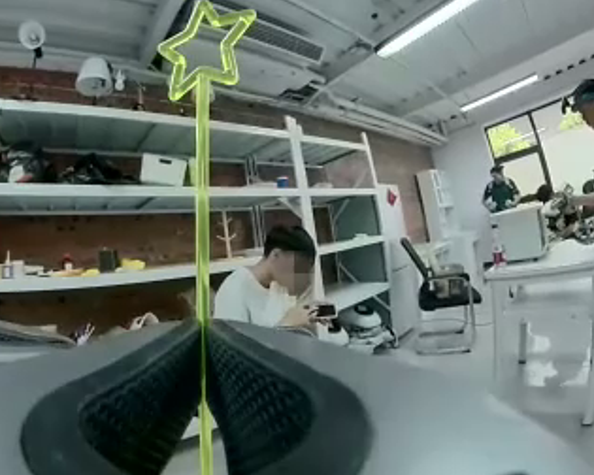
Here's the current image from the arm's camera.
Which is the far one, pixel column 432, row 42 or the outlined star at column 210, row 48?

Pixel column 432, row 42.

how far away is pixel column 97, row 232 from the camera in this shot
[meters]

~1.690 m.

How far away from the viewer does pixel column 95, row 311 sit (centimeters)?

~164.6 cm.

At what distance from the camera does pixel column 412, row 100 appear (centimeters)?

~451.6 cm.

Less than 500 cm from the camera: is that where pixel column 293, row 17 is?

Yes.

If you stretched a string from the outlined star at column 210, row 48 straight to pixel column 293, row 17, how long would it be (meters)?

~0.898 m.

